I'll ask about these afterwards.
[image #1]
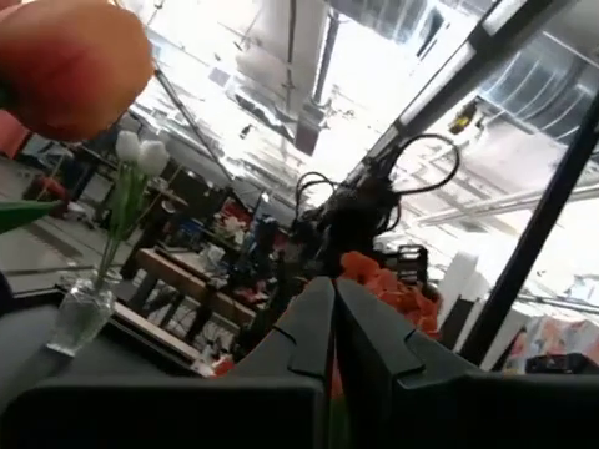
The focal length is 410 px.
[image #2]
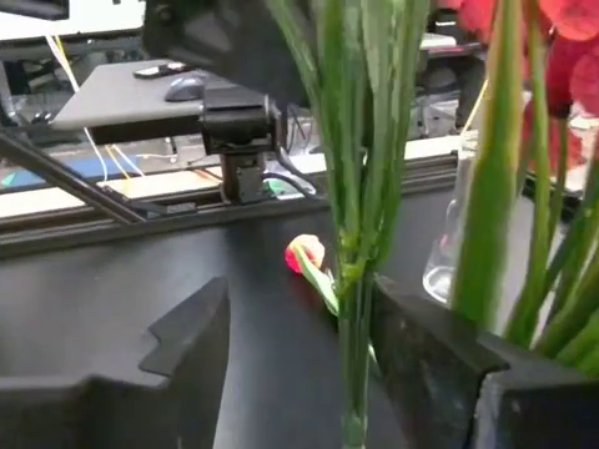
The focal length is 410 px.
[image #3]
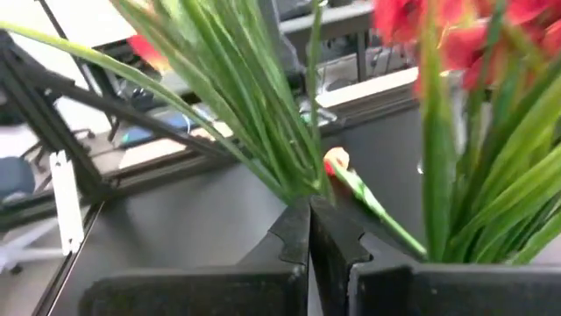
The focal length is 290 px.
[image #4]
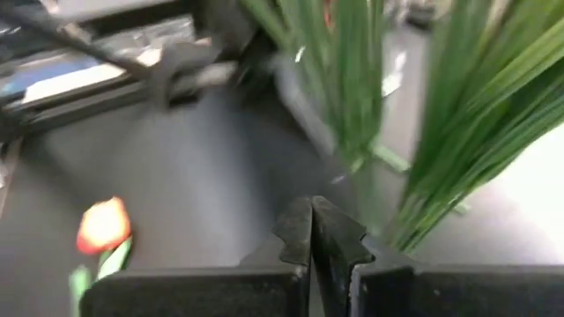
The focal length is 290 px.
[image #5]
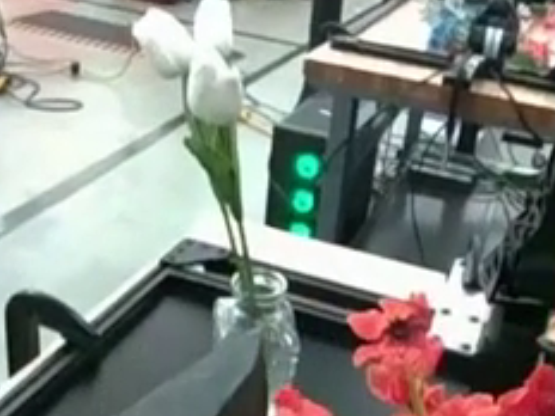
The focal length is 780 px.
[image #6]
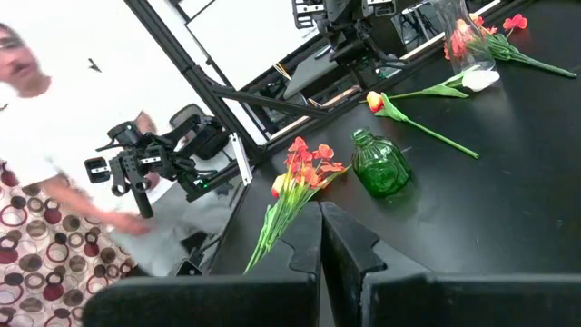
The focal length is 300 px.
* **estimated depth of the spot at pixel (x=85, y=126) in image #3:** 10.0 ft
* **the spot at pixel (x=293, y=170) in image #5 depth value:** 7.7 ft
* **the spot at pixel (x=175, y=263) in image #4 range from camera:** 0.8 ft
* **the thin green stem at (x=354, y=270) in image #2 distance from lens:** 0.3 ft
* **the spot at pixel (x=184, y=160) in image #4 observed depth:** 1.2 ft
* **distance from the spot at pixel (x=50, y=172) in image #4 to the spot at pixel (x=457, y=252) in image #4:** 1.5 ft
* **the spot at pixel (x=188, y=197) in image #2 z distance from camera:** 1.7 ft
